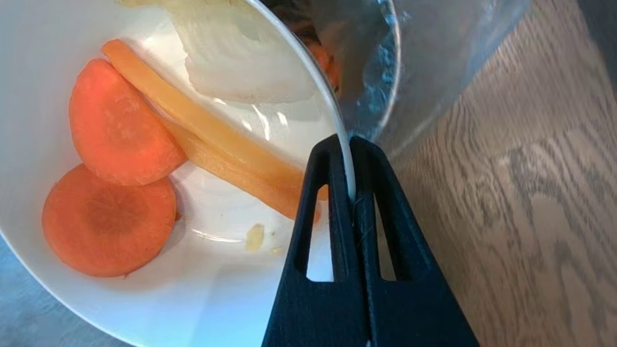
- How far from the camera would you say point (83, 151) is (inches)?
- around 5.5 in
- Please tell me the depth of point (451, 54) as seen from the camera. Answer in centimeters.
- around 25.7 cm
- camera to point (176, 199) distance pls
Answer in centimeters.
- around 16.2 cm
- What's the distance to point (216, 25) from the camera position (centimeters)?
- around 12.3 cm
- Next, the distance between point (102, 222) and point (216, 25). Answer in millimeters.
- around 76 mm
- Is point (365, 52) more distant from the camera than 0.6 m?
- no
